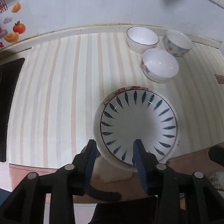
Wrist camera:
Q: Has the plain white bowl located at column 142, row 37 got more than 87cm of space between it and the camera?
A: No.
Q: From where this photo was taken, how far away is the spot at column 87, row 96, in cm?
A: 34.5cm.
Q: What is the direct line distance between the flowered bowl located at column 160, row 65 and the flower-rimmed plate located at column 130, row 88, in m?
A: Around 0.152m.
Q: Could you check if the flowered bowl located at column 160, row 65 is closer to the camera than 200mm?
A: No.
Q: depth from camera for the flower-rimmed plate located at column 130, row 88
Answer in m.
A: 0.307m or so.
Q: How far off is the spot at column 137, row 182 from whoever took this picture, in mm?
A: Around 273mm.
